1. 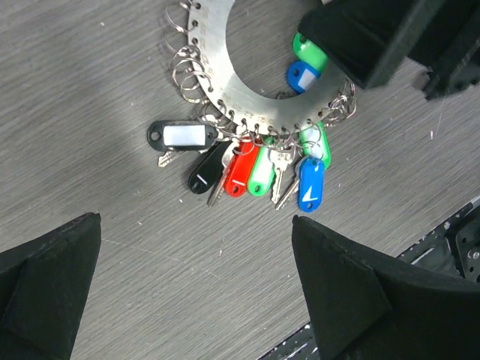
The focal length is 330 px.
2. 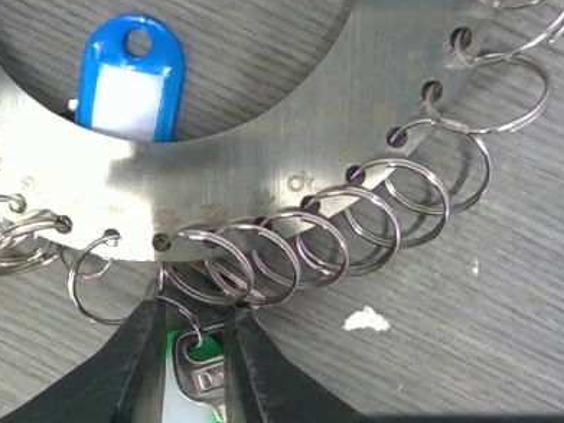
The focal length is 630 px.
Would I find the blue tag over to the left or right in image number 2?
Left.
